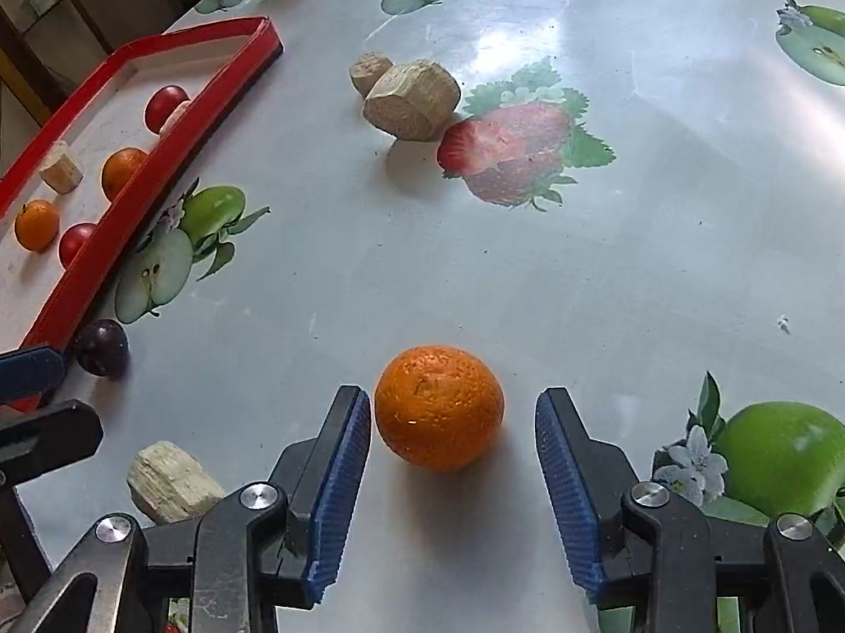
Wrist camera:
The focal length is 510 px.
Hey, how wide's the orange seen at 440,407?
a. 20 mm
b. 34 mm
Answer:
b. 34 mm
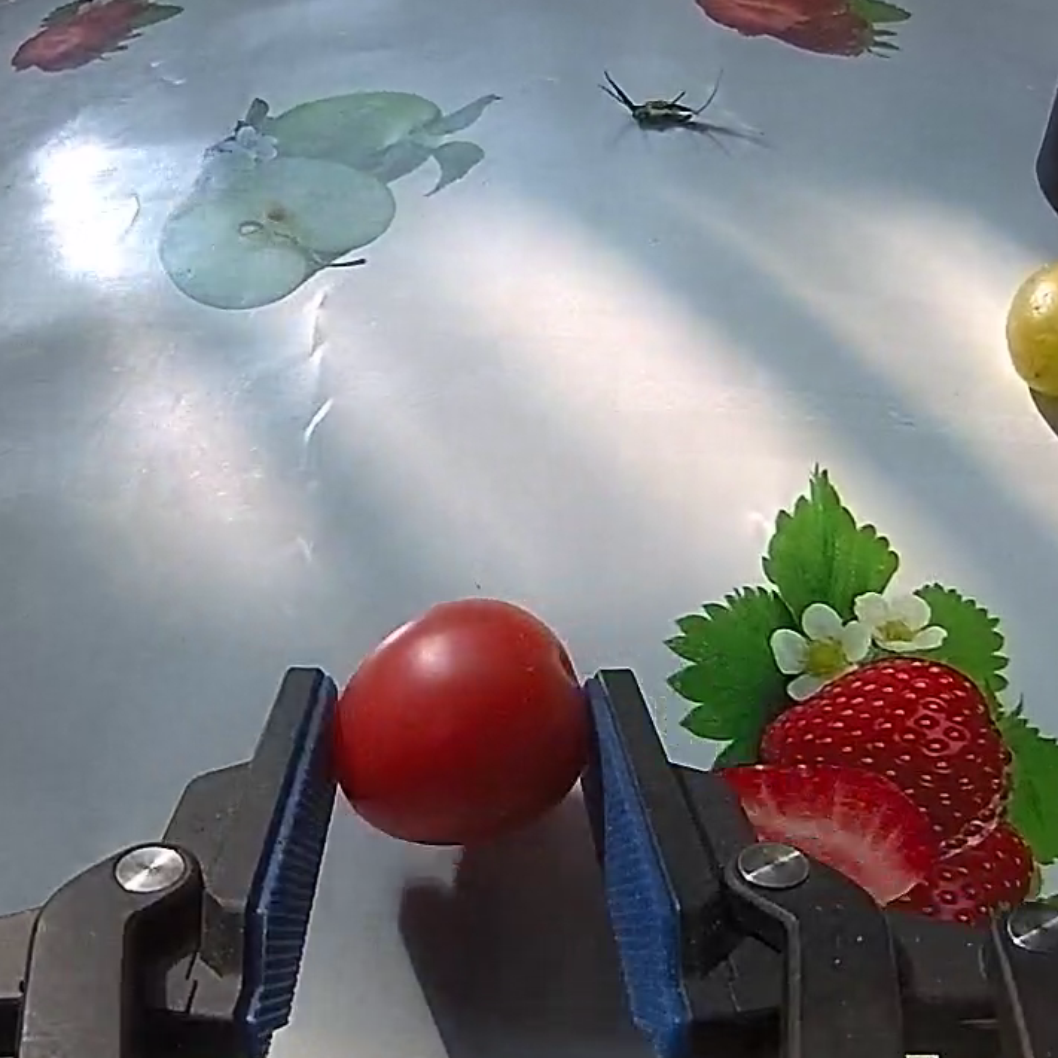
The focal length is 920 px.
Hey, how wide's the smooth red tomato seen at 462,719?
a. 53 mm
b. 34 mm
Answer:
b. 34 mm
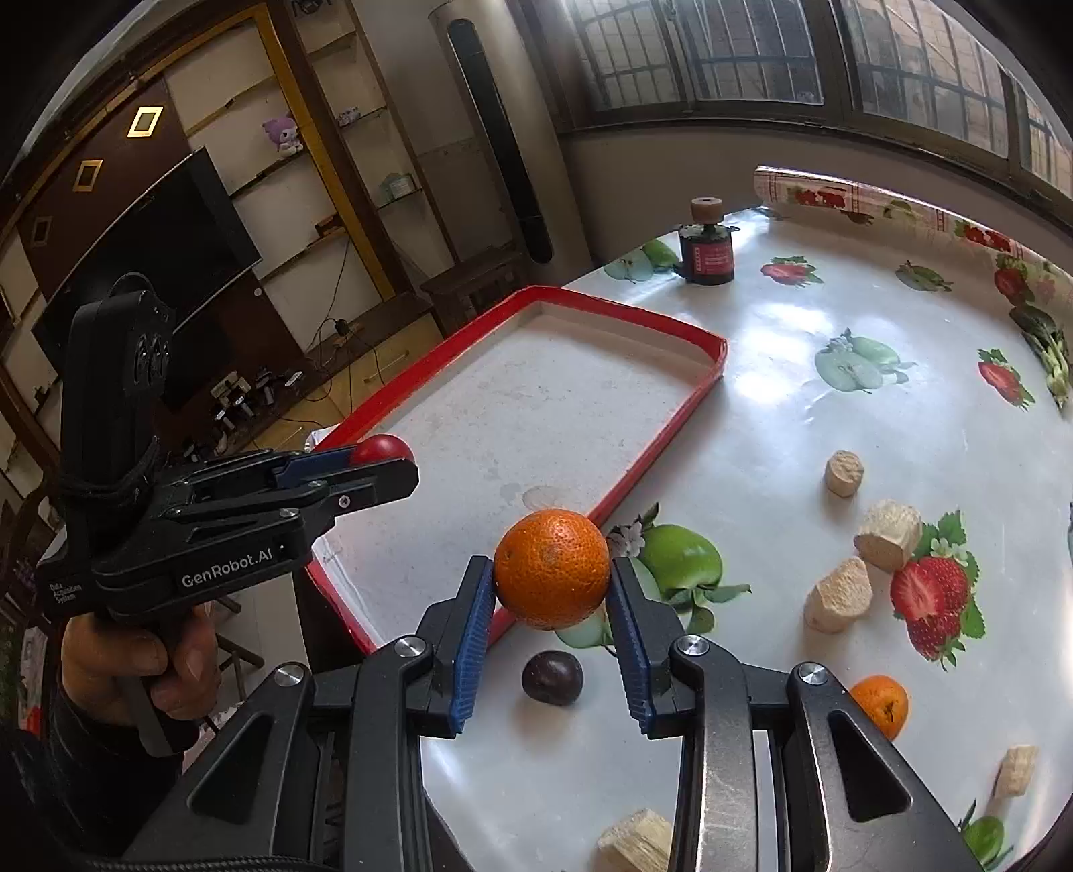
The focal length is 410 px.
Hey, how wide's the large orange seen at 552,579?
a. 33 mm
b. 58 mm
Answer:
a. 33 mm
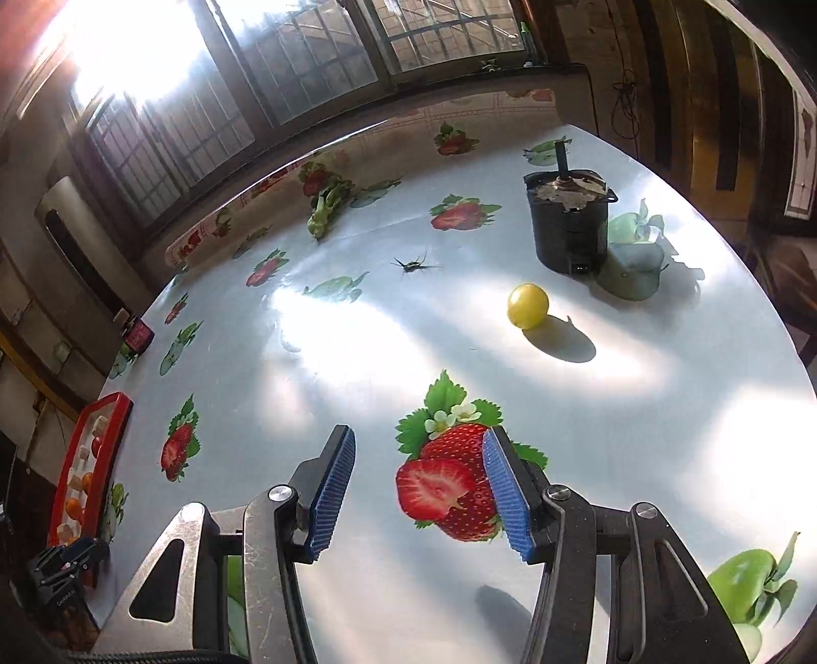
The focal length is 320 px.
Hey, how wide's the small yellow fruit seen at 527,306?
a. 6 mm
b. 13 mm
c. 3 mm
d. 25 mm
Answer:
d. 25 mm
